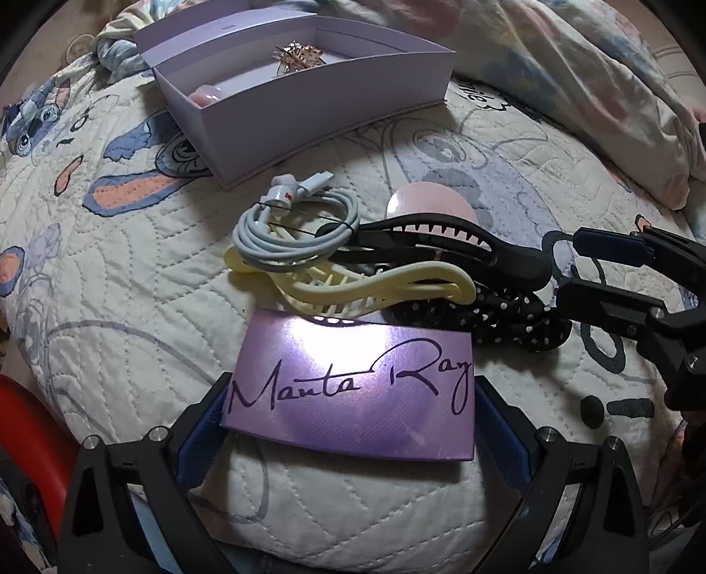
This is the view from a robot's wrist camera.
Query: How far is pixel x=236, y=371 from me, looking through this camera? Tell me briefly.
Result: Estimated at 8.9 centimeters.
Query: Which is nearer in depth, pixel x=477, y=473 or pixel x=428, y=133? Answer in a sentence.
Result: Pixel x=477, y=473 sits closer.
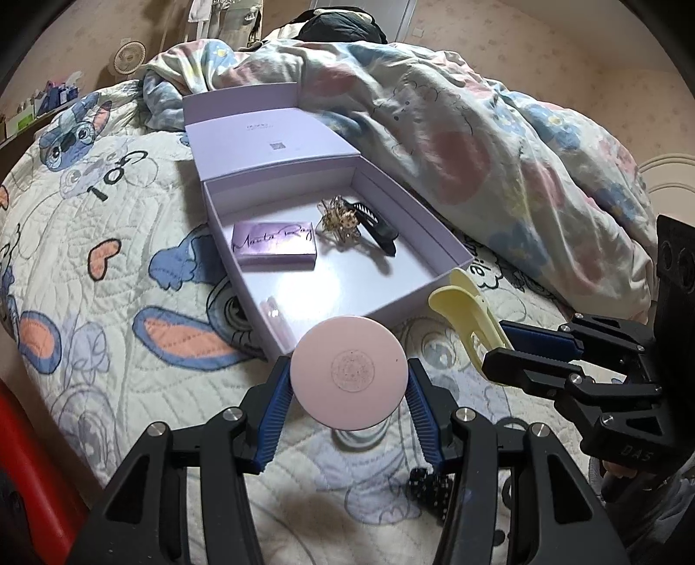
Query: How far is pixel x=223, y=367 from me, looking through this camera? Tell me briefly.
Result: Estimated at 19.8 centimeters.
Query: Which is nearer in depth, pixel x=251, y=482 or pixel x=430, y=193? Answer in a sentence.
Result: Pixel x=251, y=482 sits closer.
